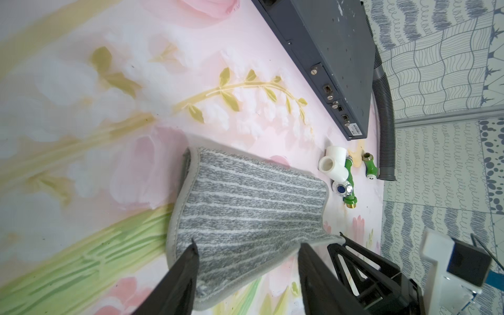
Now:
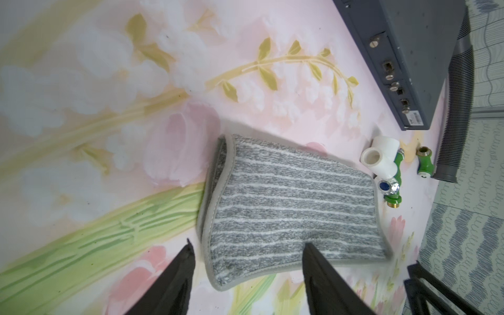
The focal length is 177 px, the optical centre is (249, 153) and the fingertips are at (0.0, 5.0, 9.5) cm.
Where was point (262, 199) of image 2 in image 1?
[227, 209]
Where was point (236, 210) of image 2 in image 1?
[202, 221]
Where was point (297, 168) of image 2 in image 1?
[260, 179]
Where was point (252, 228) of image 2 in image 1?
[219, 239]
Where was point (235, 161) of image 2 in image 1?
[200, 167]
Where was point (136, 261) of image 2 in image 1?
[101, 299]
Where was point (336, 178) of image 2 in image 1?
[294, 190]
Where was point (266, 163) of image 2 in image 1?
[230, 171]
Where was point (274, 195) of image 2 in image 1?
[239, 205]
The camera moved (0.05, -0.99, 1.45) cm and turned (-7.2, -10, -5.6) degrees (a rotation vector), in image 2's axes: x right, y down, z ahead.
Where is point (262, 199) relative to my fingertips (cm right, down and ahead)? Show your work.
In image 1: (227, 209)
Lens distortion: small, but non-square pixels can throw off triangulation
Depth ~ 18.7 cm
Right of the camera ~ 1.4 cm
Down from the camera ~ 4.5 cm
Offset = (right, down, depth) - fingertips = (1.4, 4.5, 18.7) - (0.0, 5.0, 9.5) = (1.4, -0.5, 9.2) cm
Between the fingers? no
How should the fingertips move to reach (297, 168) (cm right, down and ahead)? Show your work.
In image 1: (260, 179)
Lens distortion: small
Corrected for the turn = (260, 179) rotated by (7.2, 10, 5.6) degrees = (290, 159)
Parallax in y = 159 - 168 = -9 px, too small to triangulate
Depth ~ 20.3 cm
Right of the camera = (x - centre x) * depth / focal length = (297 - 249) * 20.3 / 177 = 5.5 cm
Down from the camera = (y - centre y) * depth / focal length = (168 - 153) * 20.3 / 177 = 1.7 cm
Offset = (right, down, depth) - fingertips = (5.5, 1.7, 20.3) - (0.0, 5.0, 9.5) = (5.5, -3.3, 10.8) cm
Between the fingers? no
